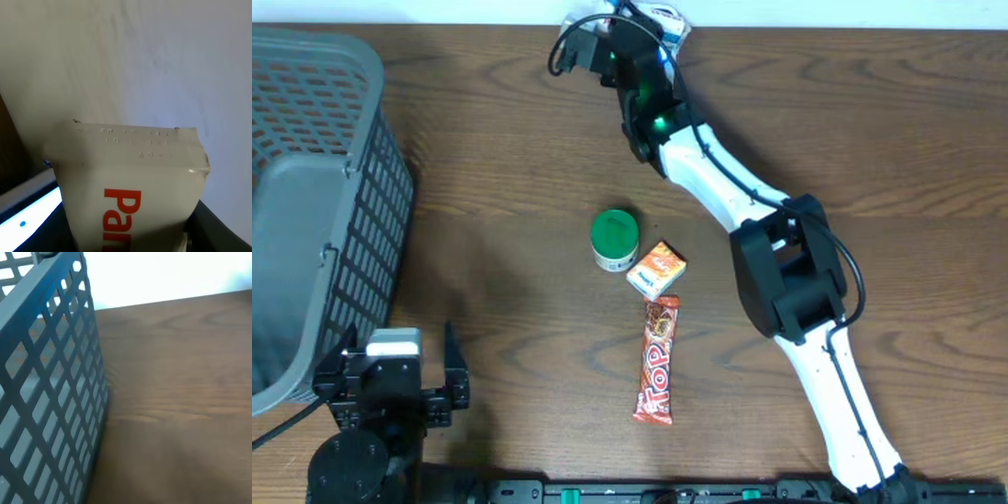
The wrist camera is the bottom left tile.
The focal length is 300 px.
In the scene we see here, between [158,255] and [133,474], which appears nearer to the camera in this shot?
[133,474]

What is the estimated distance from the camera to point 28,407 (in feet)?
0.666

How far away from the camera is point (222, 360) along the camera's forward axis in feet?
1.615

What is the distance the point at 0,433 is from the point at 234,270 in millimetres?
581

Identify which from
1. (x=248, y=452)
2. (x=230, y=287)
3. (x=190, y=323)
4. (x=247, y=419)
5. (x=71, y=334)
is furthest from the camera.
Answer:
(x=230, y=287)

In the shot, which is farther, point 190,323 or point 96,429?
point 190,323

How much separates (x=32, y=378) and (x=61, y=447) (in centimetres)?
7.6

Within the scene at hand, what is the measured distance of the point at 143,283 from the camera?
645mm

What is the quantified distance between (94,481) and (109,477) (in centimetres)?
2.1

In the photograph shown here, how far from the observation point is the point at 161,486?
0.357 meters

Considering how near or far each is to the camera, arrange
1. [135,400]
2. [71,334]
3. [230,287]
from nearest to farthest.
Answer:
[71,334] < [135,400] < [230,287]

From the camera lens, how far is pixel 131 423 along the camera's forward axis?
1.420 feet

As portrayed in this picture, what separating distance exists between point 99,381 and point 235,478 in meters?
0.199

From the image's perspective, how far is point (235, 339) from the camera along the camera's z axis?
0.523m

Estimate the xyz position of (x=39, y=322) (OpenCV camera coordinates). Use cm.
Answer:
(-6.6, -4.3, 23.0)

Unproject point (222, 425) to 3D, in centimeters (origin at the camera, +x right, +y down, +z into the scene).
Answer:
(13.0, 6.4, 40.2)

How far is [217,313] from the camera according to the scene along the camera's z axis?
591mm

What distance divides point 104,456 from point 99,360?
0.431 feet

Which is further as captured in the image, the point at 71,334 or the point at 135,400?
the point at 135,400

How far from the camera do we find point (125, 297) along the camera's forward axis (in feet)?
2.201

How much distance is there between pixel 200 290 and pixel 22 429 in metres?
0.546

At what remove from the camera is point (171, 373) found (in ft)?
1.620

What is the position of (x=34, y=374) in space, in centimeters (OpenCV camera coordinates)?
(-7.0, -0.2, 22.7)
